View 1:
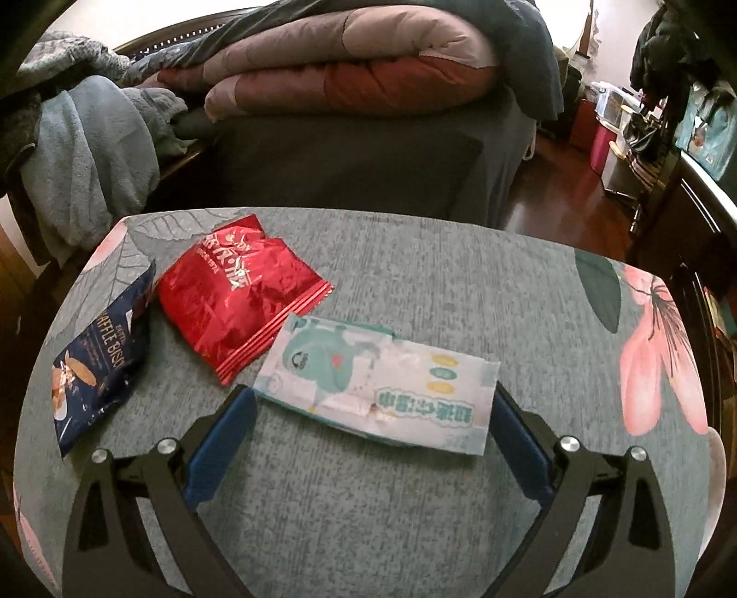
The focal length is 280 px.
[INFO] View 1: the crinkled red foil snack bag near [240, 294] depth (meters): 0.124
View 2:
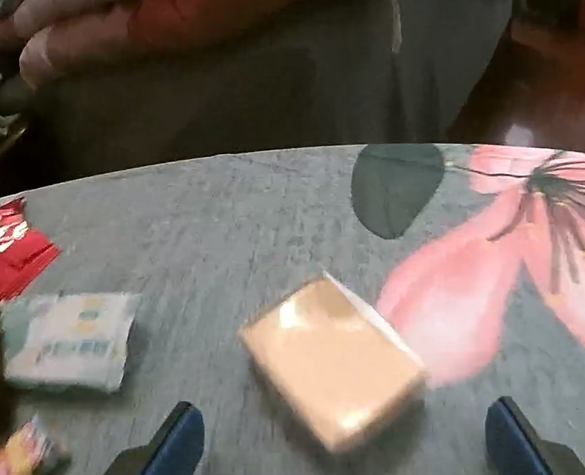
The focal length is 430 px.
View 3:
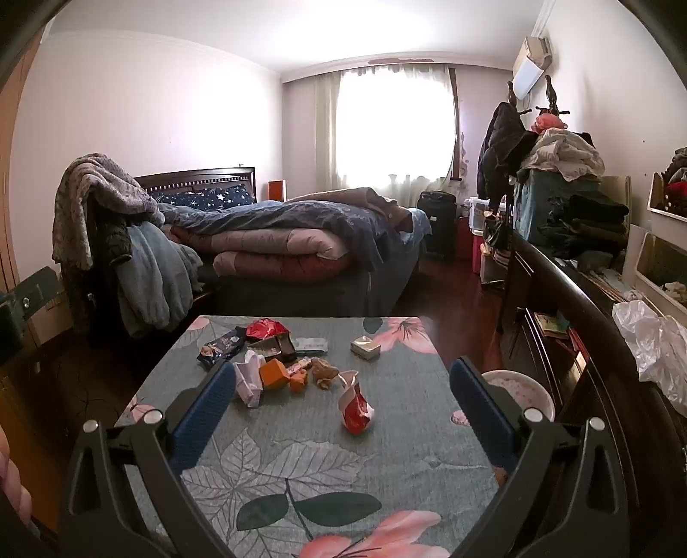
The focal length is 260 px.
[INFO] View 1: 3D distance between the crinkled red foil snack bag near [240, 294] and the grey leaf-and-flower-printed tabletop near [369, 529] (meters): 0.116
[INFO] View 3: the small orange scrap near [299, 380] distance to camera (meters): 0.395
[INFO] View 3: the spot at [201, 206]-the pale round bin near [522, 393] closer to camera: pale round bin near [522, 393]
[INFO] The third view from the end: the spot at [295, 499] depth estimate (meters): 0.088
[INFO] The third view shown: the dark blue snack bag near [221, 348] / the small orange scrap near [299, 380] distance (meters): 0.201
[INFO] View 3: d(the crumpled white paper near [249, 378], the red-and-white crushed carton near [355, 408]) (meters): 0.173
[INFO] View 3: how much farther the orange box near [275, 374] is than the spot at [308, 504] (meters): 0.164
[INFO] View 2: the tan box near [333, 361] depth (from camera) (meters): 0.115
